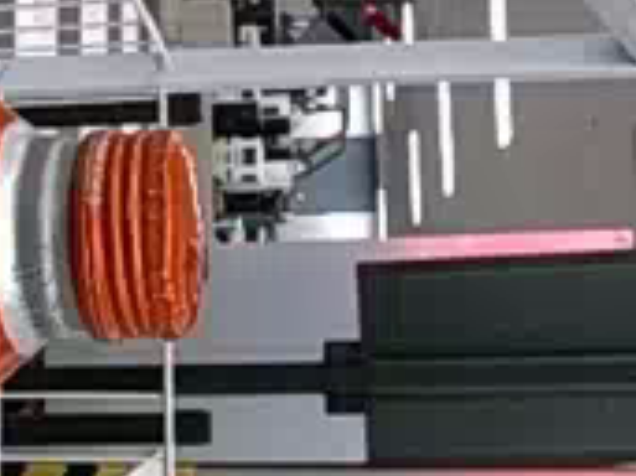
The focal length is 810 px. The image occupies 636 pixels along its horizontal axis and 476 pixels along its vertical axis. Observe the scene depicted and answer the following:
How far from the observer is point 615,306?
128.3cm

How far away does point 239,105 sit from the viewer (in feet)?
25.713

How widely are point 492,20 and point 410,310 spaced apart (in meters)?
5.063

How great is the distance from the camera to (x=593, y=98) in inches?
167.27

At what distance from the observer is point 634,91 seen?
3.854m

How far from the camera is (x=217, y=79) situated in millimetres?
357

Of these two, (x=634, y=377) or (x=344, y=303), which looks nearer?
(x=634, y=377)

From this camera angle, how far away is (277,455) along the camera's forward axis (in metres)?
1.950

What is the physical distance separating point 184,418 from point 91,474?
0.524 metres

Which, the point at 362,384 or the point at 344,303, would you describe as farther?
the point at 344,303

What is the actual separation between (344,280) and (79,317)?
1.901 meters

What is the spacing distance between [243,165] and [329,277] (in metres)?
5.950

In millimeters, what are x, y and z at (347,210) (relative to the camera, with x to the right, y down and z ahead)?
(273, -289, 8538)

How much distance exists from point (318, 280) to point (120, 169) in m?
1.901

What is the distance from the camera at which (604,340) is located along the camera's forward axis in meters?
1.271

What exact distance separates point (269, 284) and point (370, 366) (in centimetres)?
85.0

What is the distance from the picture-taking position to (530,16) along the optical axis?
524.0 centimetres

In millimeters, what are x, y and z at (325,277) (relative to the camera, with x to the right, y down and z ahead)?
(11, 97, 2030)

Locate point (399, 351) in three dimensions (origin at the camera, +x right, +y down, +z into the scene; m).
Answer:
(0.118, 0.171, 1.251)

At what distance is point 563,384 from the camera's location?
1255 mm
